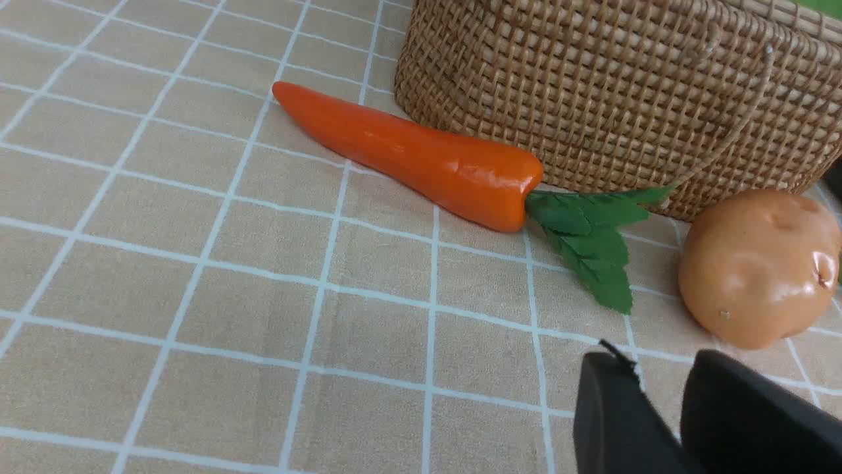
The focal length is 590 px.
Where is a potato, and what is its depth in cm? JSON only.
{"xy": [756, 266], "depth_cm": 27.1}
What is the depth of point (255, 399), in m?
0.209
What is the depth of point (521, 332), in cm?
27.3
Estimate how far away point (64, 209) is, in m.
0.240
